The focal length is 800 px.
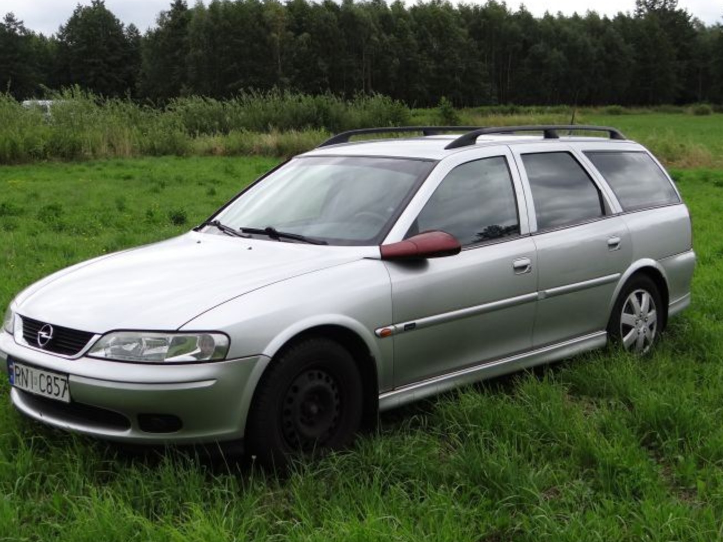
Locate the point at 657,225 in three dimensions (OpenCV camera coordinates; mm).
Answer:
(2096, -324, 5749)

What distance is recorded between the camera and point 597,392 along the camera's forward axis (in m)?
4.71

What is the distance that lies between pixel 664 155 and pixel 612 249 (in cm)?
2052

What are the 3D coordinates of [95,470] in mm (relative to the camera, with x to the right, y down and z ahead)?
(-1183, 885, 3527)

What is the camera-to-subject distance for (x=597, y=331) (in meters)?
5.29

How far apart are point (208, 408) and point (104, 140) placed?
65.4 feet

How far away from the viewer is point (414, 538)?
285 centimetres

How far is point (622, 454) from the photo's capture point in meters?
3.68

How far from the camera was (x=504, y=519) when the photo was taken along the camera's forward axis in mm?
3147

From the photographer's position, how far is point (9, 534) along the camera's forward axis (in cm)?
294

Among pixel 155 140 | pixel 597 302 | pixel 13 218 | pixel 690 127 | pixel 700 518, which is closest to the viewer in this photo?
pixel 700 518

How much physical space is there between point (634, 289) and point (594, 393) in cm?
112

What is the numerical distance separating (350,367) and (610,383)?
176 centimetres

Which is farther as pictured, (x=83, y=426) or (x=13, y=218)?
(x=13, y=218)

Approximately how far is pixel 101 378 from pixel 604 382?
290 centimetres

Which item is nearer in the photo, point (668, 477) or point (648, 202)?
point (668, 477)

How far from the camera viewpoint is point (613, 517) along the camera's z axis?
312 centimetres

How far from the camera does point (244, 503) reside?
3187mm

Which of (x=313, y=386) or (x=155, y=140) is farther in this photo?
(x=155, y=140)

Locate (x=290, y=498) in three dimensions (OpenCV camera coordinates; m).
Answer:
(-0.30, 0.96, 3.38)

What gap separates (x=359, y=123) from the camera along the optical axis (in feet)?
92.3

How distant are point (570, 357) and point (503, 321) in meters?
0.82

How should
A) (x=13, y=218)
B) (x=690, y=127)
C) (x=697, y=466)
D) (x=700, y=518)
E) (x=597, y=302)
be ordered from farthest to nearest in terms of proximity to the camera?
(x=690, y=127) → (x=13, y=218) → (x=597, y=302) → (x=697, y=466) → (x=700, y=518)
